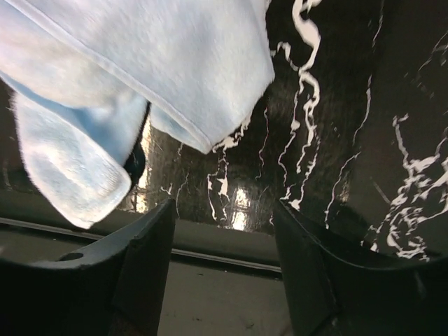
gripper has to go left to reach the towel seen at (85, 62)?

yes

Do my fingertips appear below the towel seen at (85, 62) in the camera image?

yes

